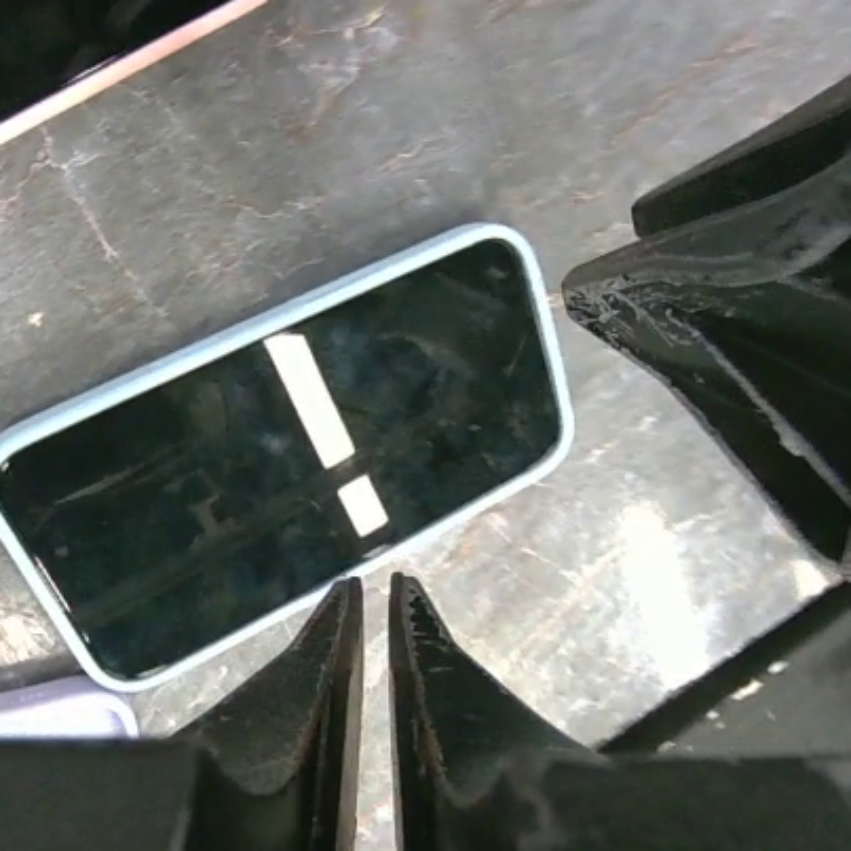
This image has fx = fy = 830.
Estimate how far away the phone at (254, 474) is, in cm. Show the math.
Actual size ≈ 15.0 cm
Opposite edges: (31, 580), (554, 333)
Size in the image = √((554 − 31)² + (580 − 333)²) = 578 px
Distance = focal length × actual size ÷ size in the image = 830 × 15.0 ÷ 578 = 21.5 cm
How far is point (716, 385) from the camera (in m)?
0.153
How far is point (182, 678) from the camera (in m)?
0.231
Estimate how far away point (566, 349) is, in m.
0.250
